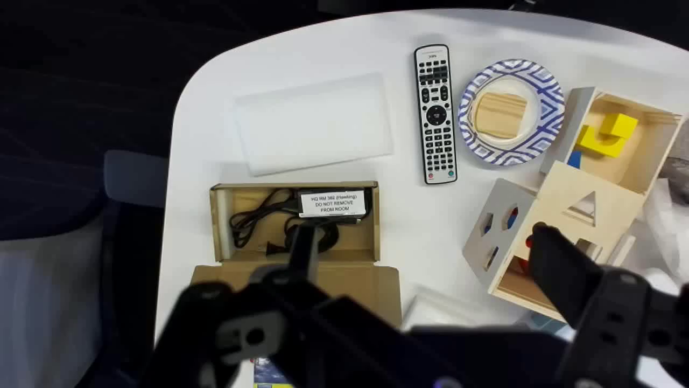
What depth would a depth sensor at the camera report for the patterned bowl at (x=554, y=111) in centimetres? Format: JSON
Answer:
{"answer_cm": 57.1}
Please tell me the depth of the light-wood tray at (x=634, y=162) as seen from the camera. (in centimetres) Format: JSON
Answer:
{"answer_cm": 60.4}
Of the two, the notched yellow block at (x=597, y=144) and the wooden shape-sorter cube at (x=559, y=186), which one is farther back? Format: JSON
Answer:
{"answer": "notched yellow block"}
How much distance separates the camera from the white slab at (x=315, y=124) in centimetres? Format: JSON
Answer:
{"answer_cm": 62.1}
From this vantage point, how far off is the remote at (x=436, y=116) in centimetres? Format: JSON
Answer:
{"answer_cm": 59.0}
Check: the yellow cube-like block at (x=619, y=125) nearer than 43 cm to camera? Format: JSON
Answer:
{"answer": false}
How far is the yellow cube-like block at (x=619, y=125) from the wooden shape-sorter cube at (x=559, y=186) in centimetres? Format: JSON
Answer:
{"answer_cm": 17.0}
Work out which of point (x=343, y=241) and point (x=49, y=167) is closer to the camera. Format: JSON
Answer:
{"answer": "point (x=343, y=241)"}
